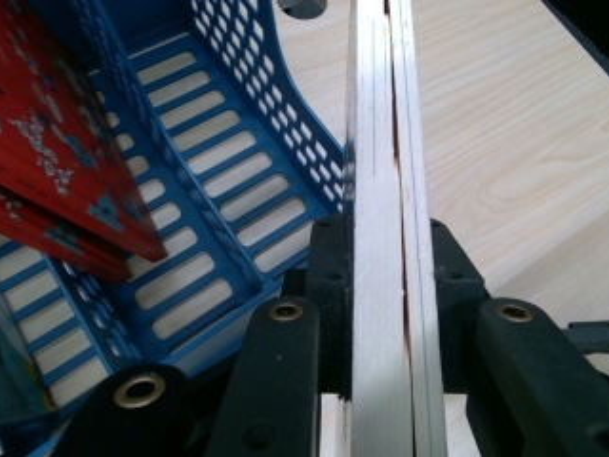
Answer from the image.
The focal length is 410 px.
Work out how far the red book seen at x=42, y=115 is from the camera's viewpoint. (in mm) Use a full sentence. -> In camera coordinates, the red book seen at x=42, y=115 has a depth of 208 mm.
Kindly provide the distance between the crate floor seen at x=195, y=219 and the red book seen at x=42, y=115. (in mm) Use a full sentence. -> The Euclidean distance from the crate floor seen at x=195, y=219 to the red book seen at x=42, y=115 measures 128 mm.
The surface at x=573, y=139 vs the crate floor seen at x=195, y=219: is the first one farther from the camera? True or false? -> True.
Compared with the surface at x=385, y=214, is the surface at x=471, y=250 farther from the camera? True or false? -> True.
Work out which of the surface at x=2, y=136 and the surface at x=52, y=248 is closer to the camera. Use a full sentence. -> Of the surface at x=2, y=136 and the surface at x=52, y=248, the camera is closer to the surface at x=2, y=136.
